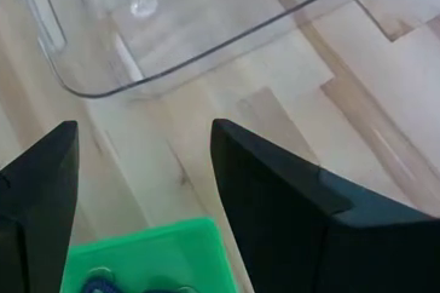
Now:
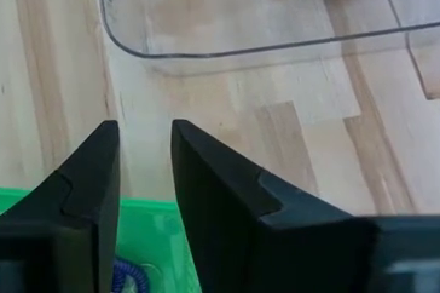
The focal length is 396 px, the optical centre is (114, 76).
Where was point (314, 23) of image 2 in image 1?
[262, 5]
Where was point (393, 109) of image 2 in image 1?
[362, 61]
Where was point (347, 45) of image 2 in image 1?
[299, 15]
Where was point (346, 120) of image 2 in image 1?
[323, 86]
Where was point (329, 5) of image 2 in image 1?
out of view
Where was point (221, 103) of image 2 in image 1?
[202, 109]
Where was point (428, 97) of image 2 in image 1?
[391, 39]
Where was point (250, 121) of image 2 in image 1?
[235, 117]
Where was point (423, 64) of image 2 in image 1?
[375, 10]
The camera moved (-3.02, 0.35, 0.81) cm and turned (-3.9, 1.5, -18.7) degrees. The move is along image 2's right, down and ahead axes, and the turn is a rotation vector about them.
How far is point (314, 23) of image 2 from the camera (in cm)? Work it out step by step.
Match in image 1: (262, 5)
Lens distortion: small
With the camera's turn undone = (262, 5) rotated by (3.9, -1.5, 18.7) degrees = (271, 28)
Shift in x = 271 - 314 = -43 px
Pixels from centre = 271 - 114 = 157 px
Depth = (focal length × move right - pixels from centre × move ahead) / shift = (396 × (-3.02) - 157 × 0.81) / (-43) = (-1195.92 - 127.17) / (-43) = -1323.09 / (-43) = 30.8 cm
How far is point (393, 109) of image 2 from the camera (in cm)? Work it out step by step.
Match in image 1: (362, 61)
Lens distortion: small
With the camera's turn undone = (362, 61) rotated by (3.9, -1.5, 18.7) degrees = (344, 112)
Shift in x = 344 - 393 = -49 px
Pixels from centre = 344 - 114 = 230 px
Depth = (focal length × move right - pixels from centre × move ahead) / shift = (396 × (-3.02) - 230 × 0.81) / (-49) = (-1195.92 - 186.3) / (-49) = -1382.22 / (-49) = 28.2 cm
